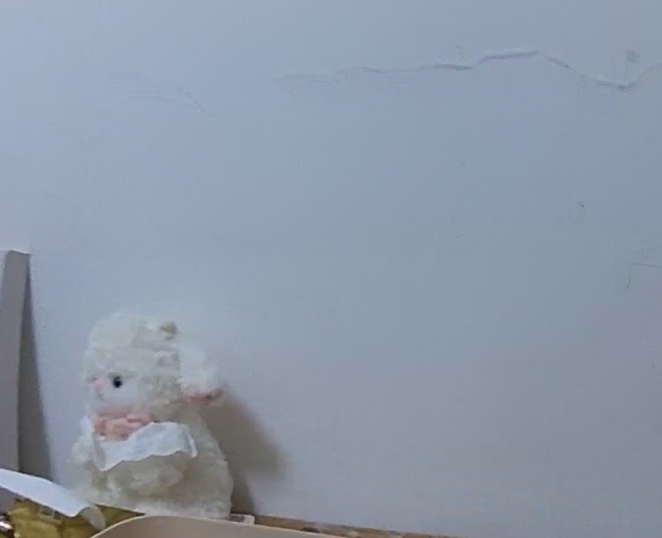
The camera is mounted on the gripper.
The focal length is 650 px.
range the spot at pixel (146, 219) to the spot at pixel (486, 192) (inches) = 14
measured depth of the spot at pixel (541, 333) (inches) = 22
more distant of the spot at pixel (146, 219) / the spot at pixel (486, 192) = spot at pixel (146, 219)
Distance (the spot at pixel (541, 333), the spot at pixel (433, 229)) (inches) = 5
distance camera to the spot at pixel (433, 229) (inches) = 23
